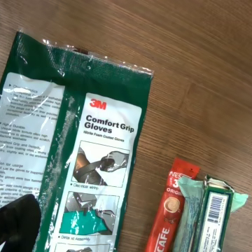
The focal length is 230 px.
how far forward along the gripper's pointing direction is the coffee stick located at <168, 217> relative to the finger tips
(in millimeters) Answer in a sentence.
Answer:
Along the gripper's pointing direction, the coffee stick located at <168, 217> lies ahead of the fingertips by 109mm.
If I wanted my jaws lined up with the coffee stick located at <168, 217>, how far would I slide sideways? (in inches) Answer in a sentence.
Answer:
Taken left-right from the claw, the coffee stick located at <168, 217> is located 0.5in right.
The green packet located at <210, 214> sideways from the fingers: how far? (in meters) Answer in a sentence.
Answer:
Measured left/right from the fingertips, the green packet located at <210, 214> sits 0.046m right.
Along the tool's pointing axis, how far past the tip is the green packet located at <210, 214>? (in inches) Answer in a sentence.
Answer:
Ignoring sideways offset, the green packet located at <210, 214> is ahead of the fingertips along the tool axis by 3.0in.
